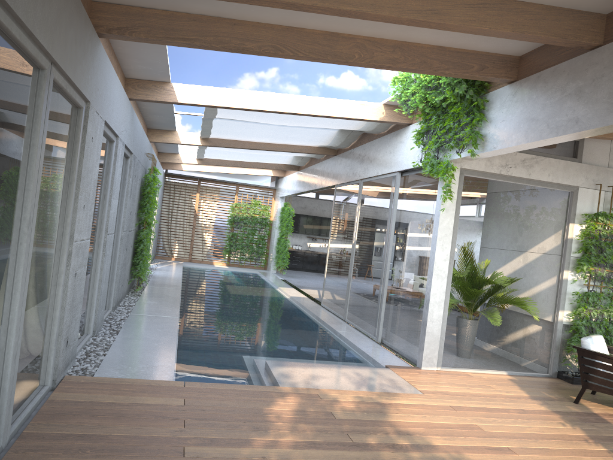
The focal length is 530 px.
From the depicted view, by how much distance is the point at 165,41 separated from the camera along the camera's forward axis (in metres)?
4.79

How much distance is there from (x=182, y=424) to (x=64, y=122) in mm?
2496

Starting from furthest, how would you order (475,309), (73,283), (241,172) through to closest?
(241,172)
(475,309)
(73,283)

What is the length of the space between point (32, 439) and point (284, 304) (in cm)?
846

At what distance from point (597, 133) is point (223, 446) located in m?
3.93

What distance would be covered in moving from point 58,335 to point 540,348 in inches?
238

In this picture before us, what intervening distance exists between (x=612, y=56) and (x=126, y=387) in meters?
4.97

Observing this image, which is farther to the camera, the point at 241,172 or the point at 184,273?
the point at 241,172

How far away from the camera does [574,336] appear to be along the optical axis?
23.6 feet

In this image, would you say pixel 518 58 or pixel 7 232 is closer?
pixel 7 232

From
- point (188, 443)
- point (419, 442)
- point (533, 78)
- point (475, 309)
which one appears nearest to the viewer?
point (188, 443)

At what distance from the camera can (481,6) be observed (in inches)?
164

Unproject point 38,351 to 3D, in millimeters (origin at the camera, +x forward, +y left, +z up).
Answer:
(4141, 2090, -946)

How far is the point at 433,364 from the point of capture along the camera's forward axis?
6.88 m

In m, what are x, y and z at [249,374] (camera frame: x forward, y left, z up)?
(6.00, 0.64, -1.63)

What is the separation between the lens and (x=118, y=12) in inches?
184

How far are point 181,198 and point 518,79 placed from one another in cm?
1579

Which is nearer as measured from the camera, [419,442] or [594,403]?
[419,442]

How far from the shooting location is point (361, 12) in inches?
156

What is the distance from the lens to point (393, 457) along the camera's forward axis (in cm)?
393

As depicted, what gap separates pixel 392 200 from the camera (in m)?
8.54

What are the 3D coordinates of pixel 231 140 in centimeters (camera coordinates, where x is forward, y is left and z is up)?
(1170, 166, 197)

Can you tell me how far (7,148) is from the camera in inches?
115
